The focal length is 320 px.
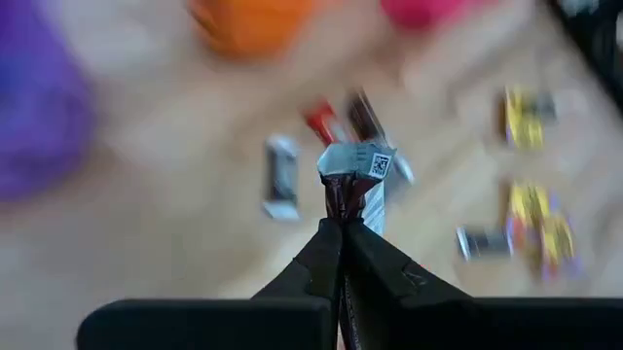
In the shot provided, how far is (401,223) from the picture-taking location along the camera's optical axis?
0.355 m

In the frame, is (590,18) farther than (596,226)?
Yes

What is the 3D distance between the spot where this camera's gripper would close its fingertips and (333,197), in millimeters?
13

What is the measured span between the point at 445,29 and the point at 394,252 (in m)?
0.446

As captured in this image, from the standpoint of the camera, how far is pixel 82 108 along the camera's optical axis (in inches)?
9.60

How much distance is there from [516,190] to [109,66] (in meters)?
0.482

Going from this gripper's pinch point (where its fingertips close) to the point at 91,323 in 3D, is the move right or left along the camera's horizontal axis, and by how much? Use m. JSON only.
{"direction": "left", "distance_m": 0.036}

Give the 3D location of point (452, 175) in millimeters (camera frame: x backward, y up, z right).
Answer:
(-387, 3, 170)

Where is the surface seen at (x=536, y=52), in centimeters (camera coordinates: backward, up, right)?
(-47.7, 19.2, 34.1)

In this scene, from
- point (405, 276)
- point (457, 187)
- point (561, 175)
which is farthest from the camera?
point (561, 175)

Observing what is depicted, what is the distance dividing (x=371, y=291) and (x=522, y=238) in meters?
0.412

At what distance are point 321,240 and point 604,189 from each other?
1.873 ft

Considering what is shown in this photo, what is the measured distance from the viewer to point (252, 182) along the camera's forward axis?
31.5cm

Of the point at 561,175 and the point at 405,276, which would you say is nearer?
the point at 405,276

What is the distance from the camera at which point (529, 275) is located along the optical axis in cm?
39.2

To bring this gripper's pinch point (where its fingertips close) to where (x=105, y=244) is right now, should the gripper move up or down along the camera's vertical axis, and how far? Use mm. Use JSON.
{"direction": "down", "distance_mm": 38}

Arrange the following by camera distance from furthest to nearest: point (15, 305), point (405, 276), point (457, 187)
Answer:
point (457, 187) > point (15, 305) > point (405, 276)

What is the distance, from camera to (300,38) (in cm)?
36.2

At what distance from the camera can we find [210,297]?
0.935 feet

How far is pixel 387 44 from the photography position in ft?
1.303

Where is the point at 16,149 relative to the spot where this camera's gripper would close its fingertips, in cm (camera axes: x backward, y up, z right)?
(-7.2, 3.6, -18.4)

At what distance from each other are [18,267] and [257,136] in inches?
8.85

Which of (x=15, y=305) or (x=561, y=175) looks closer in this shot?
(x=15, y=305)

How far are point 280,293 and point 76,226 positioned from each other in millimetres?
285

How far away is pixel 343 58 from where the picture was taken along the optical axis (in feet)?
1.226

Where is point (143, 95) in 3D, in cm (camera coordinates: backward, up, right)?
(-30.1, 7.9, -16.4)

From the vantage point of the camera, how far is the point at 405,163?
1.206ft
